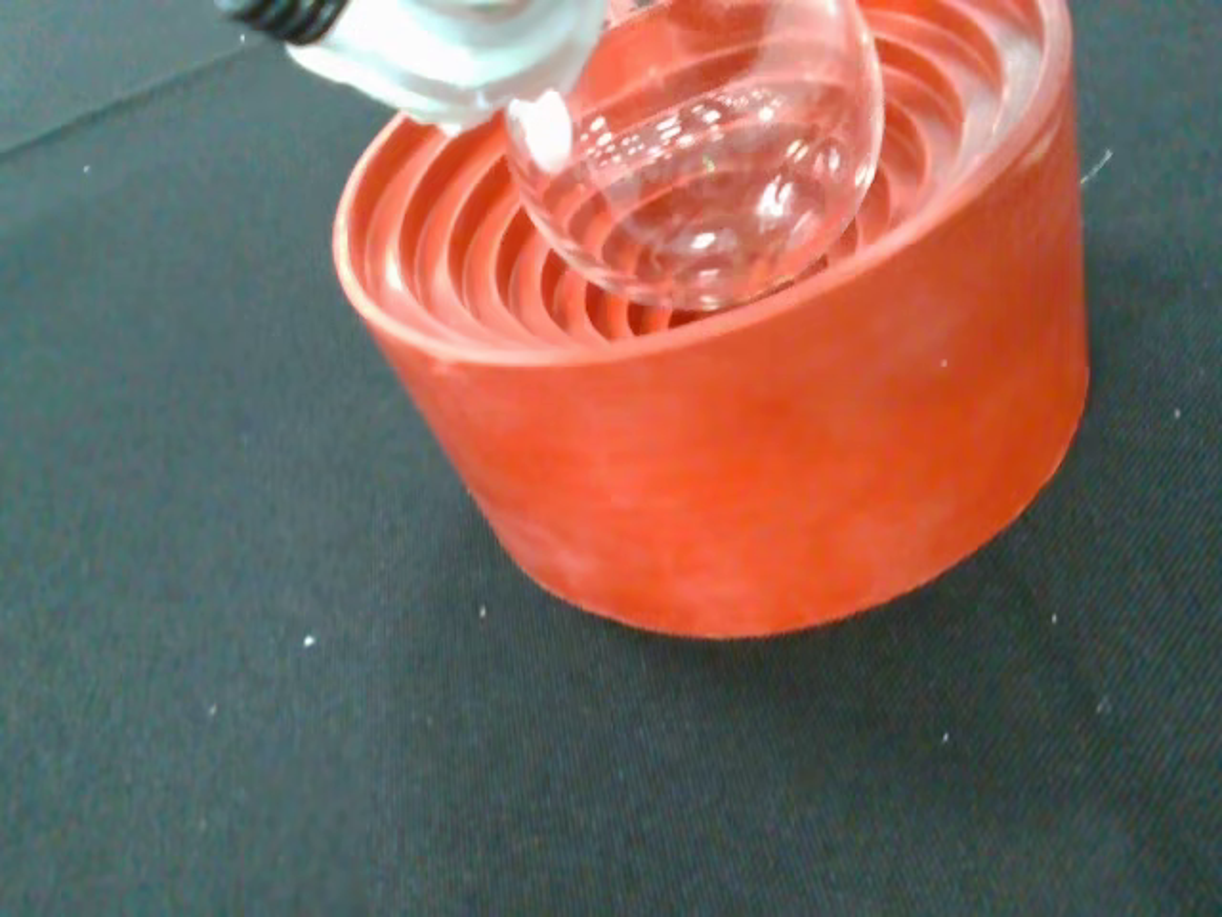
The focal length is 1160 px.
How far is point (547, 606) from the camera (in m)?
0.17
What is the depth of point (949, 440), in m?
0.14
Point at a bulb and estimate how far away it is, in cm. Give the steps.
Pixel: (694, 176)
Opposite edges: (508, 155), (877, 155)
Span in pixels = 877 − 508 = 369 px
Physical span ≈ 4.7 cm
Depth = focal length × physical span ÷ span in pixels = 1160 × 4.7 ÷ 369 = 14.8 cm
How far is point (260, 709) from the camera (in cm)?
17.2
